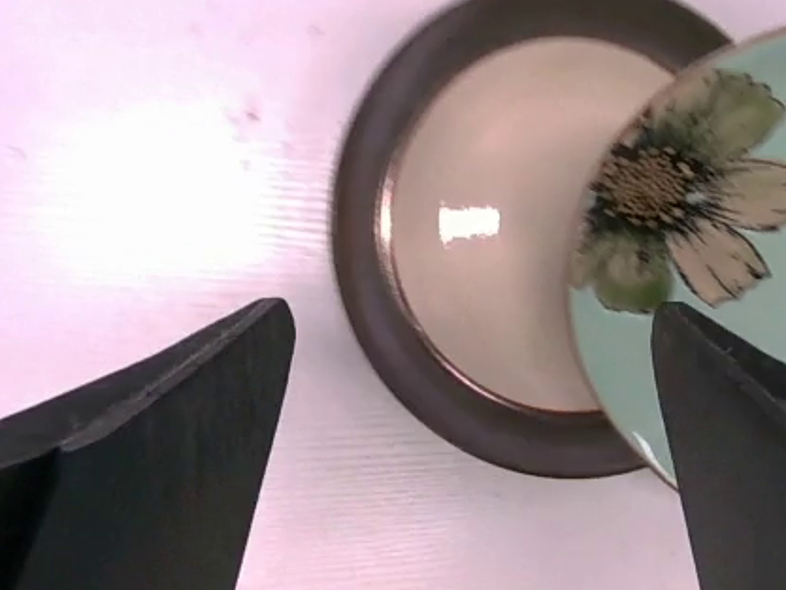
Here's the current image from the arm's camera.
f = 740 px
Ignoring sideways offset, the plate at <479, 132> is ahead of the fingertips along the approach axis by 169 mm.
